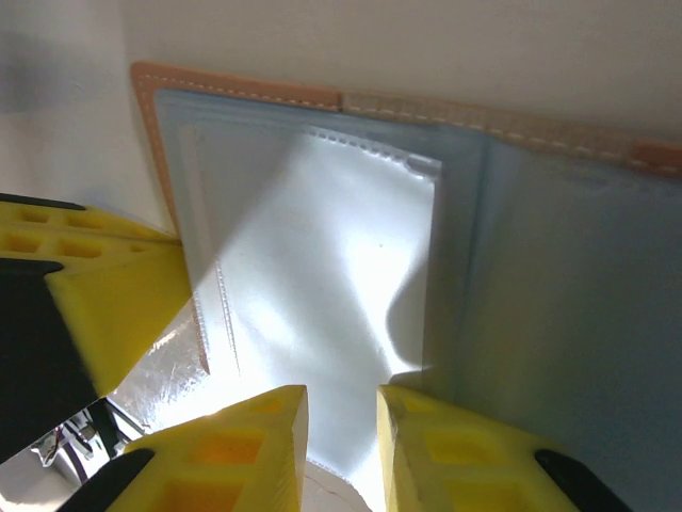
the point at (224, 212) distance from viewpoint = 101 millimetres
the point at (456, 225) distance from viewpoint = 67 millimetres
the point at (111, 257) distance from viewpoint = 102 millimetres
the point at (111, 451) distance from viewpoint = 290 millimetres
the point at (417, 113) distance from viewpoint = 67 millimetres
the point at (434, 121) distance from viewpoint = 66 millimetres
